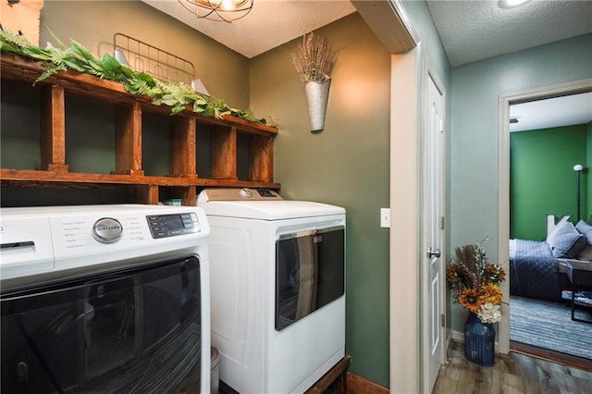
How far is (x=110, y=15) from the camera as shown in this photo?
1.73 meters

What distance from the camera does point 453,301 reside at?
2.55 meters

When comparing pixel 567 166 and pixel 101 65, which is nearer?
pixel 101 65

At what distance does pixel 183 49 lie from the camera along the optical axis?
209cm

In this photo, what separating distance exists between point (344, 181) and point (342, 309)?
82cm

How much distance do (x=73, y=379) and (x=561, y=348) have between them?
10.9 feet

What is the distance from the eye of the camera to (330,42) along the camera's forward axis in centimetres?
204

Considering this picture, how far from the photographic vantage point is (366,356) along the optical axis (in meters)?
1.83

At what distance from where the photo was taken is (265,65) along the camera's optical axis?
8.00 feet

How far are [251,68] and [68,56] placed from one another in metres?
1.53

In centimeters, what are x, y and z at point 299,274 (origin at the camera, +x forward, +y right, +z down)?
(147, 2, 39)

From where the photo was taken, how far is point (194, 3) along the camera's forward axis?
1618 millimetres

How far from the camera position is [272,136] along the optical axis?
2336 mm

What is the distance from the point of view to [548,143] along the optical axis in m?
5.31

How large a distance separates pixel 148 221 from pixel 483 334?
253cm

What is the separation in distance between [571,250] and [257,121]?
3.92 m

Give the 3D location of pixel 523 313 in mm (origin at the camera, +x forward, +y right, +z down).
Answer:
(3102, 2436, 1255)

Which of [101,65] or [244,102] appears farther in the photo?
[244,102]

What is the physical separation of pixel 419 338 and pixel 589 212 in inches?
206

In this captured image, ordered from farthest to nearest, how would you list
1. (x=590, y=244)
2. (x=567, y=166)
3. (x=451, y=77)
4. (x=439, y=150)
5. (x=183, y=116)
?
(x=567, y=166) > (x=590, y=244) > (x=451, y=77) > (x=439, y=150) > (x=183, y=116)

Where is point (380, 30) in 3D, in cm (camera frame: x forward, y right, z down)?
(138, 40, -79)

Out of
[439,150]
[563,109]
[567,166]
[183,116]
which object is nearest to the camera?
[183,116]

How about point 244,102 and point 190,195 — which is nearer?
point 190,195
